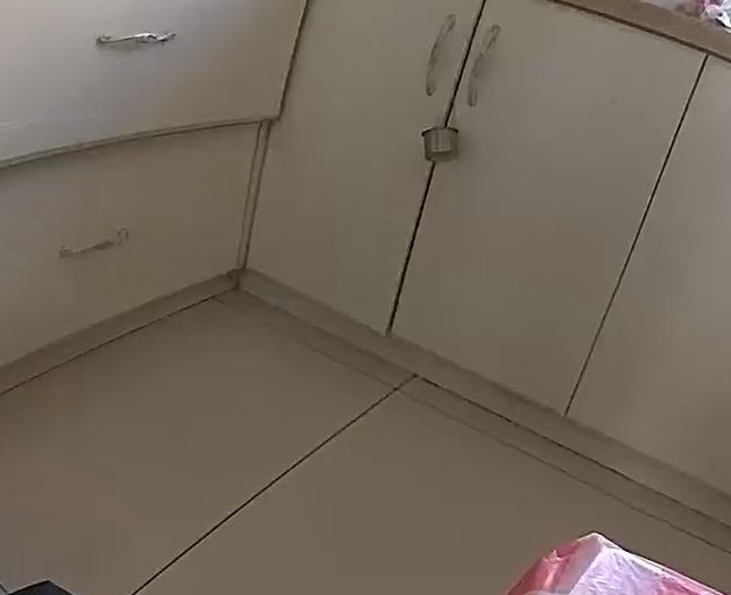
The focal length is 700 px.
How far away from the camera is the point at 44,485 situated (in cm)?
91.6

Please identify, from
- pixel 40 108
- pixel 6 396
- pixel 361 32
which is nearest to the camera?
pixel 40 108

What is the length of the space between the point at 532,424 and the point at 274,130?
0.758 meters

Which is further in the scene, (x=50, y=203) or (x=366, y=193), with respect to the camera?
(x=366, y=193)

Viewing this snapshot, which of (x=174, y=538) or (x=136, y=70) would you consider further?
(x=136, y=70)

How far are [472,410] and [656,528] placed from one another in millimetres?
407

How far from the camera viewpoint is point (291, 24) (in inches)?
48.49

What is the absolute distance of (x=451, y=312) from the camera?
49.61 inches

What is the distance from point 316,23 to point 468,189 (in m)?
0.437

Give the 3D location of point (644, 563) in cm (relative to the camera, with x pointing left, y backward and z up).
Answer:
(-15.8, -35.8, -15.2)

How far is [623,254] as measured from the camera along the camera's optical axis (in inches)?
41.62

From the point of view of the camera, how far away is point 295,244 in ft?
4.625

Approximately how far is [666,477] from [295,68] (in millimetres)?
1021

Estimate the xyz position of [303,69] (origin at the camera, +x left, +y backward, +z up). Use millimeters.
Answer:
(131, -1285, 433)

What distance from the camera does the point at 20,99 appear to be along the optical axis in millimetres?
837

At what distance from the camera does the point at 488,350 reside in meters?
1.240

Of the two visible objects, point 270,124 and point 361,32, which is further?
point 270,124

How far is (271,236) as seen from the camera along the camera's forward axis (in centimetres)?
143.5

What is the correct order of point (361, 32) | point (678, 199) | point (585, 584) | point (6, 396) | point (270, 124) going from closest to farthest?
point (585, 584) < point (678, 199) < point (6, 396) < point (361, 32) < point (270, 124)

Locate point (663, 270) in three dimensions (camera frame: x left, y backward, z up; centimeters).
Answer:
(-46.0, -102.6, 5.2)

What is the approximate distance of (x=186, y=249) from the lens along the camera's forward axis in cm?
133.0

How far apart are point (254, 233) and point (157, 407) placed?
1.521 ft

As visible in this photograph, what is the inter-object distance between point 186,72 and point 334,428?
642 mm
